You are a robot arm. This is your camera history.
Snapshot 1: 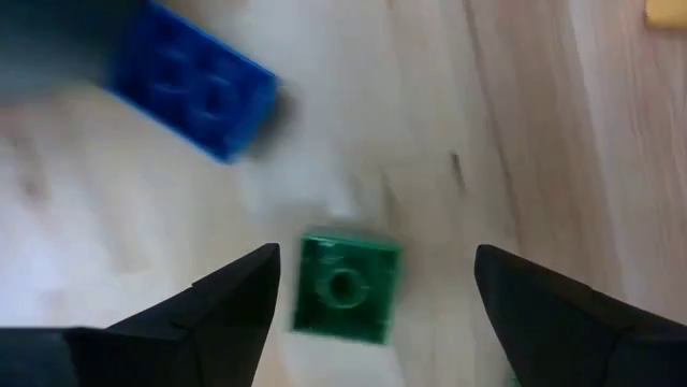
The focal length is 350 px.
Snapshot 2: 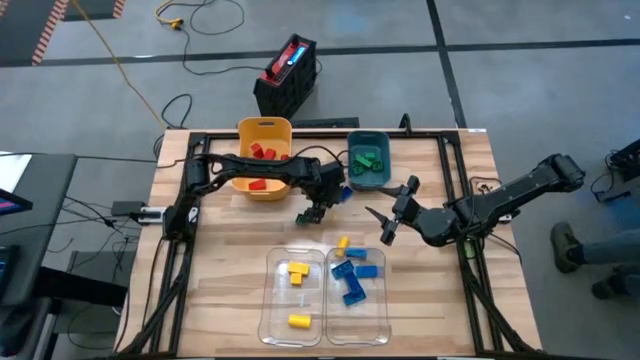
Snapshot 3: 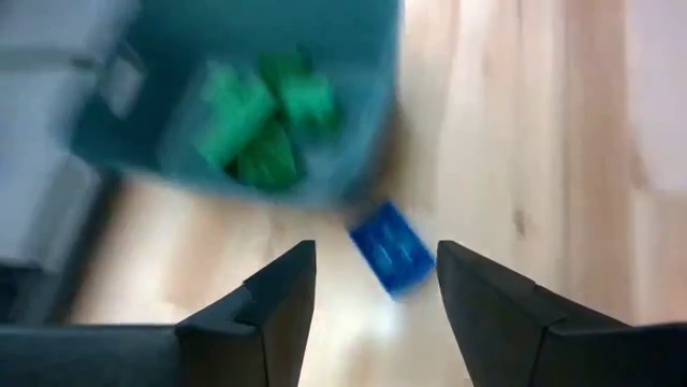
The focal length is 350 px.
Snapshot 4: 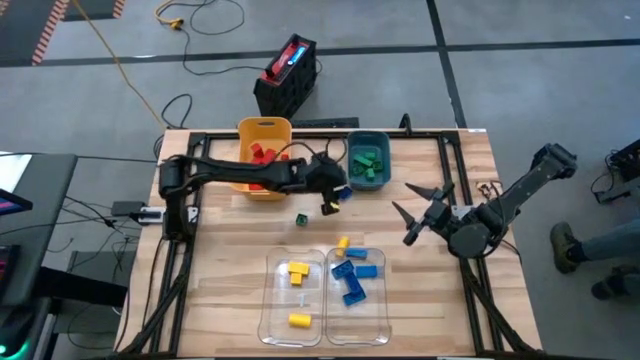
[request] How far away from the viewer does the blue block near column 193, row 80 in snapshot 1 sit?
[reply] 114 millimeters.
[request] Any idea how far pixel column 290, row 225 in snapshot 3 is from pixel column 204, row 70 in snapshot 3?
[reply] 161 millimeters.
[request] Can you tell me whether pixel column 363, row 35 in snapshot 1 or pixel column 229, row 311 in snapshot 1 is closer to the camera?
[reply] Pixel column 229, row 311 in snapshot 1.
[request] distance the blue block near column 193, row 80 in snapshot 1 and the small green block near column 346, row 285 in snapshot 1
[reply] 85 millimeters.
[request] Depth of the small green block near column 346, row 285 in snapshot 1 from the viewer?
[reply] 118 millimeters.
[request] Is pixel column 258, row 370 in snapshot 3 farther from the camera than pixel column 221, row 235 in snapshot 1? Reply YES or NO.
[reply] NO.
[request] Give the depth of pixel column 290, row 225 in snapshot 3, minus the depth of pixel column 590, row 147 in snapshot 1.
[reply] 122 millimeters.
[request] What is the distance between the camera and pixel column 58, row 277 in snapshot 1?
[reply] 143 millimeters.
